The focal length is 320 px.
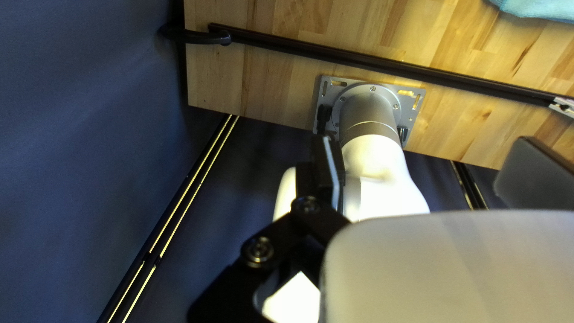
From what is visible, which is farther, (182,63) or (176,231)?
(176,231)

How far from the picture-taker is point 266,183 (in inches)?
34.04

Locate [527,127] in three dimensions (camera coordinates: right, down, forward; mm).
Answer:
(439, -46, 569)

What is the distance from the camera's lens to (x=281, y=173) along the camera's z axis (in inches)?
35.58

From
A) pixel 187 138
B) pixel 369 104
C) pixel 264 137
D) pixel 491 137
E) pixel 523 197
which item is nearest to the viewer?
pixel 523 197

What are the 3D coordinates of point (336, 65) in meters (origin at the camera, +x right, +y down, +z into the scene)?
(0.093, -0.154, 0.552)

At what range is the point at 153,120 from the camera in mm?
570

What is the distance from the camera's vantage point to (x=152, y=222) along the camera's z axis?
655 mm

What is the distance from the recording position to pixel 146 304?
58.8 cm

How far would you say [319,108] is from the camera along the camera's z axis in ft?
1.964

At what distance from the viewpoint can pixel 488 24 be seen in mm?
482

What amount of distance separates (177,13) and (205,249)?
47.7 centimetres

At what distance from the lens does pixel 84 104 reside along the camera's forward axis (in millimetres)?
392

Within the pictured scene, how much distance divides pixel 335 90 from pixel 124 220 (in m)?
0.437

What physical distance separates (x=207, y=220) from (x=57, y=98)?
1.496 ft

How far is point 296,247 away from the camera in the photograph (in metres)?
0.097

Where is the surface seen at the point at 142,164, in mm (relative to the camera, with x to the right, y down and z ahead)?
(-254, 21, 567)

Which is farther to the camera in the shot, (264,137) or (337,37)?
(264,137)

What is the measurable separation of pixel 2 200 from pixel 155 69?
0.309m

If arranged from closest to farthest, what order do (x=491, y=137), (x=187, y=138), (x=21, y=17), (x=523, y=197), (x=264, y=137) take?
(x=523, y=197) < (x=21, y=17) < (x=491, y=137) < (x=187, y=138) < (x=264, y=137)

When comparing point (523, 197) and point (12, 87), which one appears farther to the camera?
point (12, 87)

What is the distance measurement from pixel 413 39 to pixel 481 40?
10.4 cm

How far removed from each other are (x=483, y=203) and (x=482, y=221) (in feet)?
3.565
